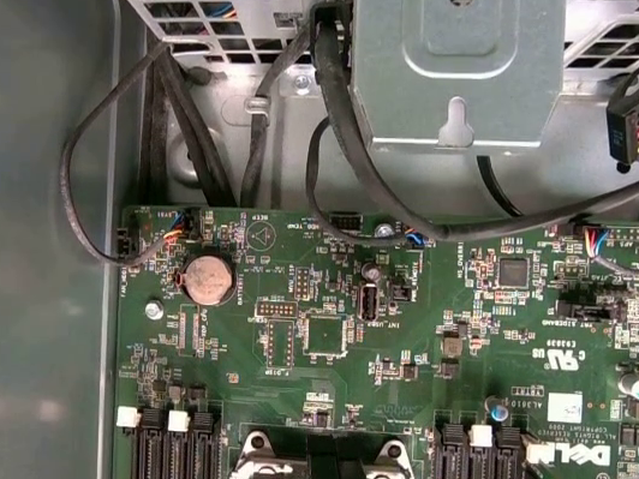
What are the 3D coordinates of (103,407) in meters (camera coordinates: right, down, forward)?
(-0.090, 0.070, 0.191)

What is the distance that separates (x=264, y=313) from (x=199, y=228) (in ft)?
0.146

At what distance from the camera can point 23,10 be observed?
13.9cm

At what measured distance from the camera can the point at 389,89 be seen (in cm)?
11.4

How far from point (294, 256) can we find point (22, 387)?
0.106 m

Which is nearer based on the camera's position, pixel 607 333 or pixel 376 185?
pixel 376 185

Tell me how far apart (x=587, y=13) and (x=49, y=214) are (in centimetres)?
18.7

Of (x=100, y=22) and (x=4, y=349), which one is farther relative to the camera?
(x=100, y=22)

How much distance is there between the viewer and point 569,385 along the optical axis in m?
0.190

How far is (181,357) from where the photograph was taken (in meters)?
0.196

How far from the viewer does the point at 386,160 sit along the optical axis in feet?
0.687

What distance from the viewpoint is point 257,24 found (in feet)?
0.560

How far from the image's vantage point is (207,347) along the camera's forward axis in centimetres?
19.6

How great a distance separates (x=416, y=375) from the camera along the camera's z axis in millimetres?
192

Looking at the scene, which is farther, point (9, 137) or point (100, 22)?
point (100, 22)

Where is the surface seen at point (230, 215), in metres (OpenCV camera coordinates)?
(-0.037, -0.010, 0.197)

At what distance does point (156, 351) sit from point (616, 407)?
0.616 feet

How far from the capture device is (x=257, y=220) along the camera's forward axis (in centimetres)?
19.7

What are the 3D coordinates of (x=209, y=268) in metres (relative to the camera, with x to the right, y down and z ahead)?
(-0.045, 0.012, 0.190)

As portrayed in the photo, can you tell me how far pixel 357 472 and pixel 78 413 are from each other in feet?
0.381

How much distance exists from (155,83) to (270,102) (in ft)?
0.173
